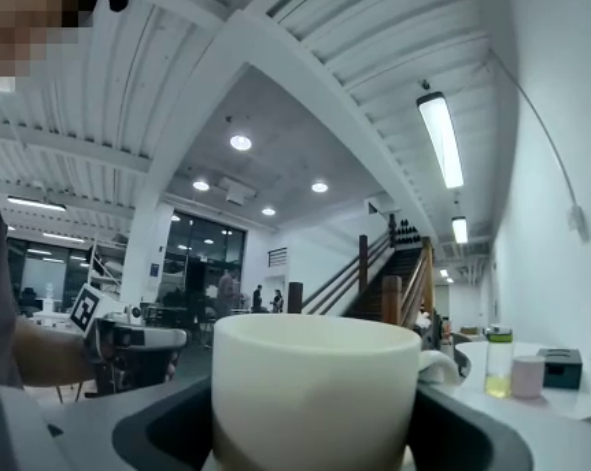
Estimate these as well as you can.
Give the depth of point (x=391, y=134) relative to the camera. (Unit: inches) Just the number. 73.7
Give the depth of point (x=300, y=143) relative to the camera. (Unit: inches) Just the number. 223.6
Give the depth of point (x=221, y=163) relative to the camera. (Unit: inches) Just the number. 264.2
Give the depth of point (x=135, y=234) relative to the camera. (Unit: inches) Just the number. 95.1
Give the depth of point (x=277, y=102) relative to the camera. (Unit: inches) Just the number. 177.4
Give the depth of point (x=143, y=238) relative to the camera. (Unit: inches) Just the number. 97.3
